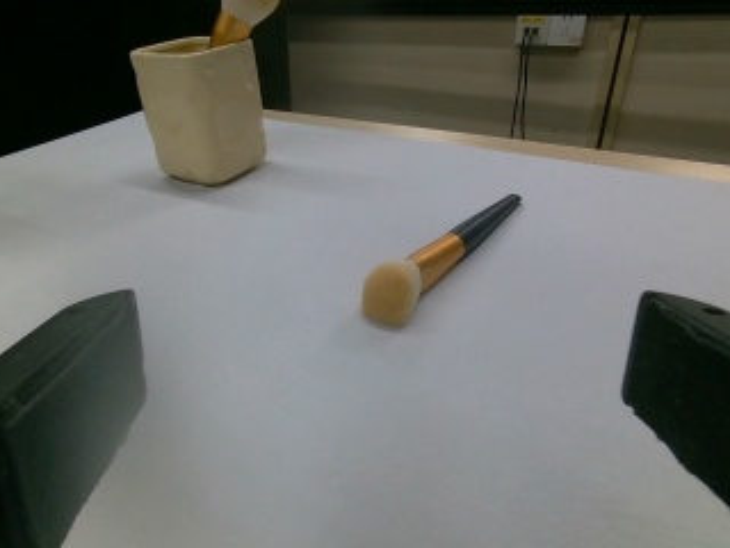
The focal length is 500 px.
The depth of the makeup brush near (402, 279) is 24.9 cm.
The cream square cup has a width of 9.8 cm.
